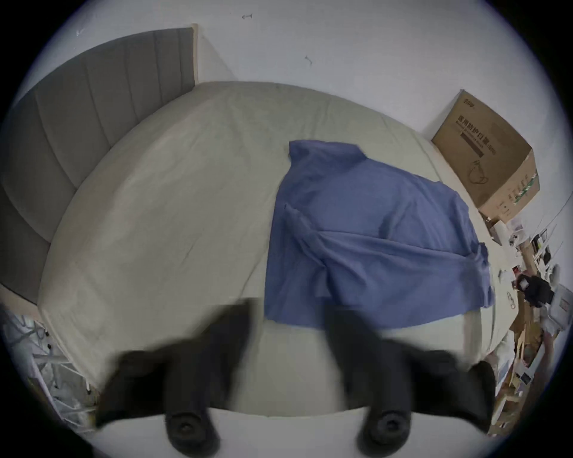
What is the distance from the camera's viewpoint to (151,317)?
0.138 metres

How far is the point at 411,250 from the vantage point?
232 mm

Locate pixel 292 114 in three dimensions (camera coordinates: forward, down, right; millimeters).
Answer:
(432, -345, 17)

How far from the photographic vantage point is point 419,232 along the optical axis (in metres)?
0.269

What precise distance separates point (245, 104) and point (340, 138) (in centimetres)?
32.3

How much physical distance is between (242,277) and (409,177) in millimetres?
459

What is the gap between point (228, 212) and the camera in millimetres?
226

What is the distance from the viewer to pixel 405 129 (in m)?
0.669

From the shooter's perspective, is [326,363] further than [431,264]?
No

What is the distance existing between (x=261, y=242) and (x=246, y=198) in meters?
0.075

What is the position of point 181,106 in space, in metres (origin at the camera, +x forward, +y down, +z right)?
(0.412, -0.428, -0.365)

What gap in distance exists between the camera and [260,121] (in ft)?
1.239

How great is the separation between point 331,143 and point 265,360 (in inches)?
15.88

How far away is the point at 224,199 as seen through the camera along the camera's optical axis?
23.6cm

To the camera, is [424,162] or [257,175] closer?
[257,175]

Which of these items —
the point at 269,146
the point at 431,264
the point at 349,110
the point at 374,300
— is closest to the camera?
the point at 374,300

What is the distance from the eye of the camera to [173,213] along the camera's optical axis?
0.690ft
